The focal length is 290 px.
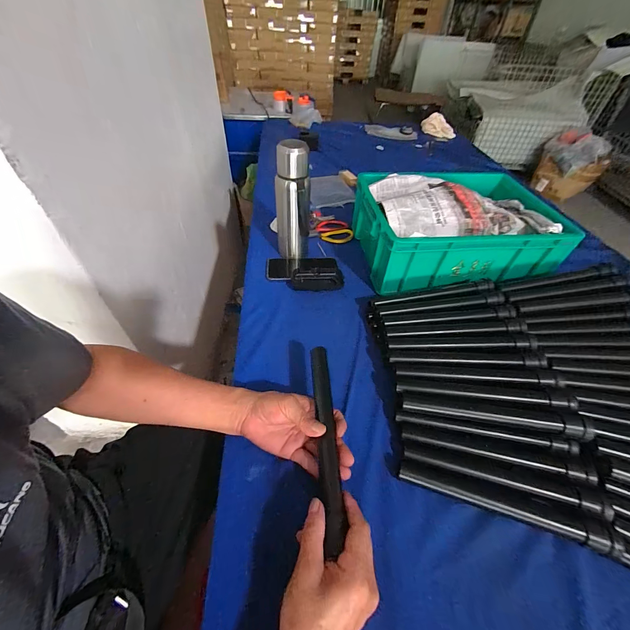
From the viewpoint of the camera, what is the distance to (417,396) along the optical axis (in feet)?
1.39

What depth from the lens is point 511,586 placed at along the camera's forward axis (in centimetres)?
31.4

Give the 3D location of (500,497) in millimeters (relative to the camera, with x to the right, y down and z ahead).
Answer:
(230, 226, 358)

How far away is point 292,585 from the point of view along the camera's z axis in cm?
25.8

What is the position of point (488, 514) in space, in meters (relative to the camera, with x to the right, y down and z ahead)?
(0.212, 0.245, 0.354)

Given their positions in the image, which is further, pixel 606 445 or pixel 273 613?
pixel 606 445

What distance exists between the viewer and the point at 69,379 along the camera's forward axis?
0.972ft

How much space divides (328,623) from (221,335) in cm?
120.4

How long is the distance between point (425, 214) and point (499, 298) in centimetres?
21.6

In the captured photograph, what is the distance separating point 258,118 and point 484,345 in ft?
5.21

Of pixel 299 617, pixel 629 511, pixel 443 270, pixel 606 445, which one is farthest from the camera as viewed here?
pixel 443 270

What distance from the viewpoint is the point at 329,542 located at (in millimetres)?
287

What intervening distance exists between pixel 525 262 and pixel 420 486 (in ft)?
1.66

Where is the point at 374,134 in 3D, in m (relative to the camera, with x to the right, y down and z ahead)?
(0.270, -0.826, 1.320)

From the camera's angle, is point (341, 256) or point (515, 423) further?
point (341, 256)

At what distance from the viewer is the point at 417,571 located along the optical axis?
0.32 meters

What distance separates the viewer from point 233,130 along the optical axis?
1.51 m

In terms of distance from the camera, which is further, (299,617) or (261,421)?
(261,421)

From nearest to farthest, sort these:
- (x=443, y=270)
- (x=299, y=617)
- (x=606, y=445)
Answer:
(x=299, y=617)
(x=606, y=445)
(x=443, y=270)

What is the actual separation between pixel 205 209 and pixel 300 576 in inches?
45.35

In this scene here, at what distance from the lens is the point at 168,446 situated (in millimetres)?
474

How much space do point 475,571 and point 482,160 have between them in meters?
1.38

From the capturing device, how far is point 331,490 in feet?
1.09
